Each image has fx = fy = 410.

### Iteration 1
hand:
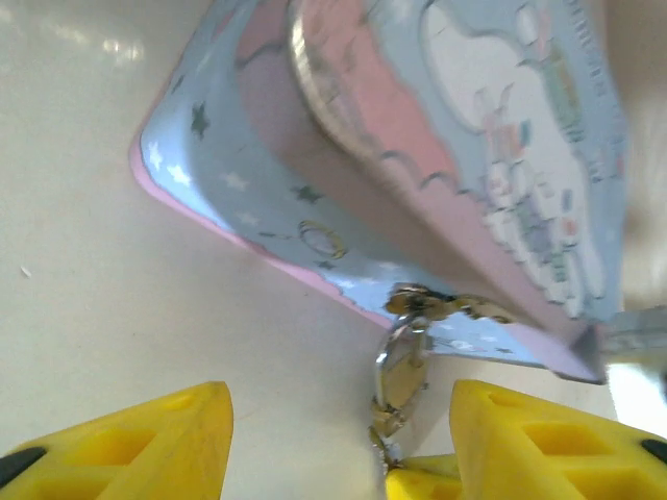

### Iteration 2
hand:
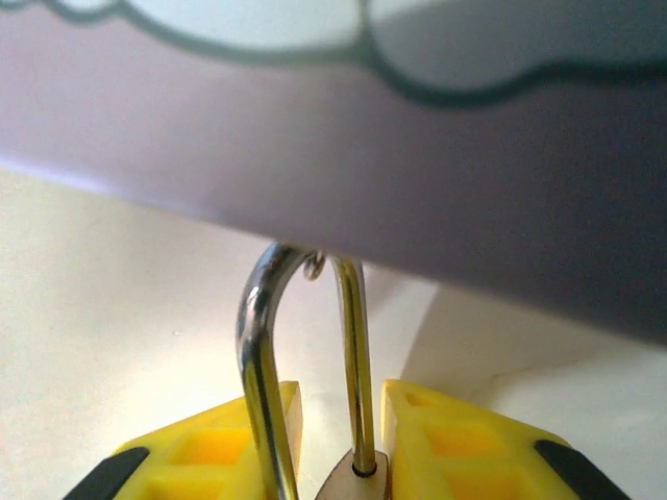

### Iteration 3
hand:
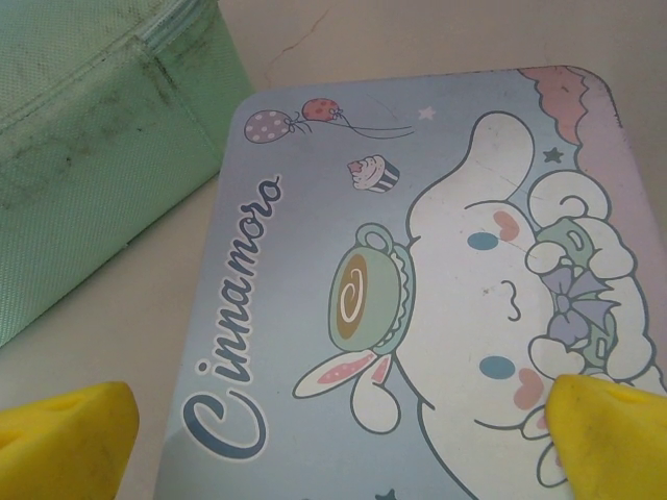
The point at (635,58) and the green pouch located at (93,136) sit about 28 centimeters from each other.
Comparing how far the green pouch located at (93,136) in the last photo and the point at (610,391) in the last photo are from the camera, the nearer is the point at (610,391) in the last photo.
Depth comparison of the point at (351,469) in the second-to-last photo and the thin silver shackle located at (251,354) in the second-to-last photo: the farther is the point at (351,469) in the second-to-last photo.
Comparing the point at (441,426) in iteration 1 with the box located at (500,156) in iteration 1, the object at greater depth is the point at (441,426) in iteration 1.
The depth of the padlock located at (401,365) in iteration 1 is 16 centimeters.
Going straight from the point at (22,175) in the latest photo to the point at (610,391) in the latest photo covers 21 centimeters.
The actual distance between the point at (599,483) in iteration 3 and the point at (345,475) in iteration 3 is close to 5 centimeters.
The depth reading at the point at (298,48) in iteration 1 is 5 centimeters.
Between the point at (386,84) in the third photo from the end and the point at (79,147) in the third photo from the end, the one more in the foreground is the point at (386,84) in the third photo from the end.
